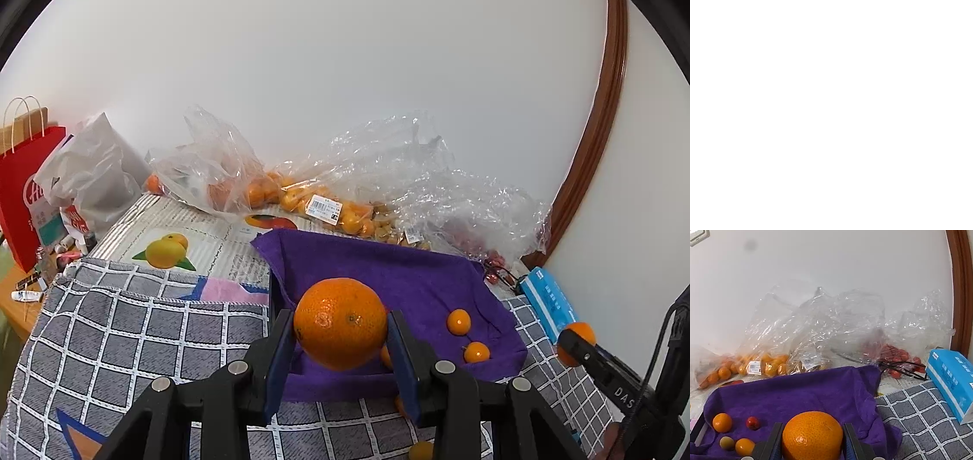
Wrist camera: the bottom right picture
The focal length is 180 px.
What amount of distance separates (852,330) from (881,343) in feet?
0.26

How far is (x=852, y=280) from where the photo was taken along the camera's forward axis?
18.79 inches

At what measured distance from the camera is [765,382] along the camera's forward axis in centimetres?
36.4

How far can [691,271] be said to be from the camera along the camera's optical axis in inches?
16.88

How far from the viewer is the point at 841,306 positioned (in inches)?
11.86

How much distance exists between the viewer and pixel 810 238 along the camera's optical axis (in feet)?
1.42

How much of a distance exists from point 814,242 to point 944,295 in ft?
1.39

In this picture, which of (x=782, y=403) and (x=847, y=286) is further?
(x=847, y=286)

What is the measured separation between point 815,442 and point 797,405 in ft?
0.82

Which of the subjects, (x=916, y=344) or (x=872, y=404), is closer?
(x=872, y=404)

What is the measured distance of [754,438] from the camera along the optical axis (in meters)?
0.25

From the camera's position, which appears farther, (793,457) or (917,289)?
(917,289)

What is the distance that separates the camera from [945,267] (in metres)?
0.45

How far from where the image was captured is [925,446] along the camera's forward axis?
0.20 metres

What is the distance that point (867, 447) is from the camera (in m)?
0.08

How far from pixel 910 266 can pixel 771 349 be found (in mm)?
468

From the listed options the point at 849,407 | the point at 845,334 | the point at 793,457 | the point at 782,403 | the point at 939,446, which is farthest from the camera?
the point at 845,334

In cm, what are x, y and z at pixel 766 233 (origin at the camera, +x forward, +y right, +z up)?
(41.6, -17.1, 33.3)

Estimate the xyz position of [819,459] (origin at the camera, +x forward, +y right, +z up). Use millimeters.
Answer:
(82, -5, -62)

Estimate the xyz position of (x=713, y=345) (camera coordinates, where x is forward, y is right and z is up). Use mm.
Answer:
(525, -411, 20)

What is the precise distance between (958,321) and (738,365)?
28.20 inches

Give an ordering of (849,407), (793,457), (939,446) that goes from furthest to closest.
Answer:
(849,407), (939,446), (793,457)

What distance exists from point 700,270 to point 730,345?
0.961ft
